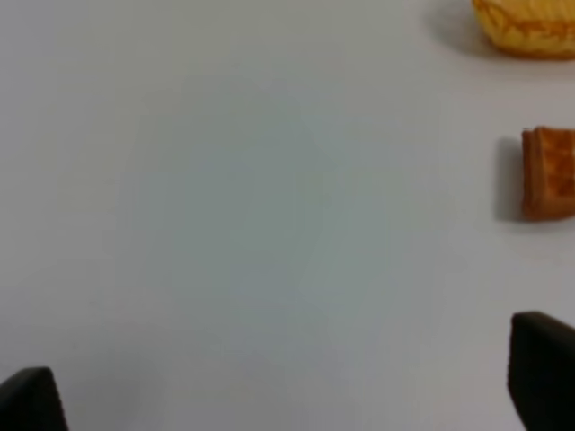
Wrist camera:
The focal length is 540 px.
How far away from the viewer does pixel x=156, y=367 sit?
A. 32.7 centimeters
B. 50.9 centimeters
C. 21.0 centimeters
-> A. 32.7 centimeters
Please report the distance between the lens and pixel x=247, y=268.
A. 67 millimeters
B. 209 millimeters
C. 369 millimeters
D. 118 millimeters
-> C. 369 millimeters
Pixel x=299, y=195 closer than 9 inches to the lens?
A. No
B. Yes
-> A. No
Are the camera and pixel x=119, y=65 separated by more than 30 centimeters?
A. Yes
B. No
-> A. Yes
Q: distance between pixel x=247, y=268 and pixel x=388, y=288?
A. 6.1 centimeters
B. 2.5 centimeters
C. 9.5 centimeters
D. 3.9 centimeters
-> C. 9.5 centimeters
